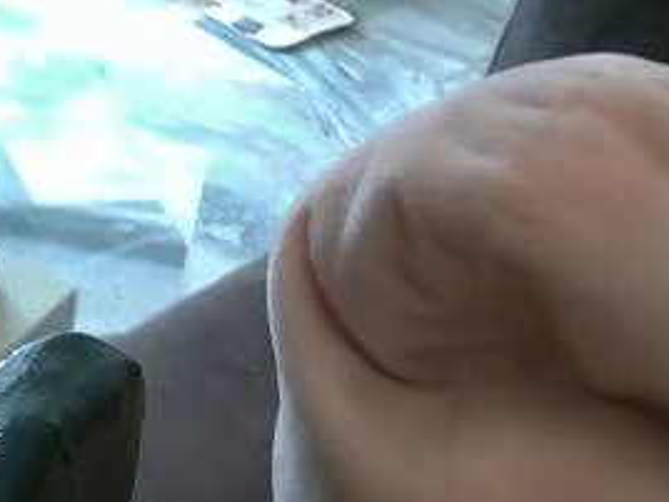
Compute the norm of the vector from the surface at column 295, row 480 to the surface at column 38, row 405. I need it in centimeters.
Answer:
8.9 centimeters
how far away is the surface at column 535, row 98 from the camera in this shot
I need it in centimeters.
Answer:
14.4 centimeters
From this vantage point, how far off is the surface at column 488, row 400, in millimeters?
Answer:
145 millimeters
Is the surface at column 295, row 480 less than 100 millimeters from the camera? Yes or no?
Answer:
no
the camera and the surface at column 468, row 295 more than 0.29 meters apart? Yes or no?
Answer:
no
